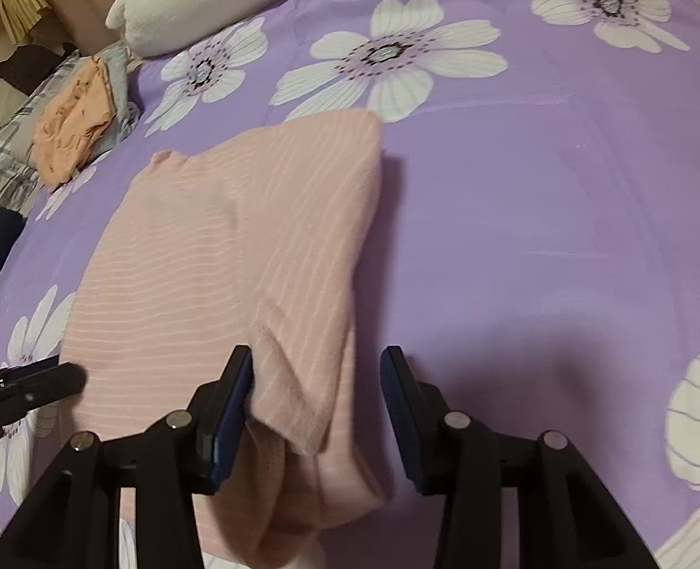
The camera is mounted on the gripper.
[request] How far into the scene is pixel x=179, y=482, counting from the camera?
A: 5.5 centimetres
B: 23.0 centimetres
C: 46.9 centimetres
D: 11.2 centimetres
[reply] A
[request] Give the depth of pixel x=249, y=267 relative to the camera.
A: 13.7 centimetres
B: 28.7 centimetres
[reply] A
[request] Camera distance of pixel x=281, y=457?
A: 24.3 centimetres
B: 9.8 centimetres
C: 15.5 centimetres
D: 38.2 centimetres
[reply] B
[request] distance from camera to pixel x=329, y=163?
A: 7.7 centimetres
B: 29.7 centimetres
C: 15.1 centimetres
D: 58.3 centimetres
[reply] C
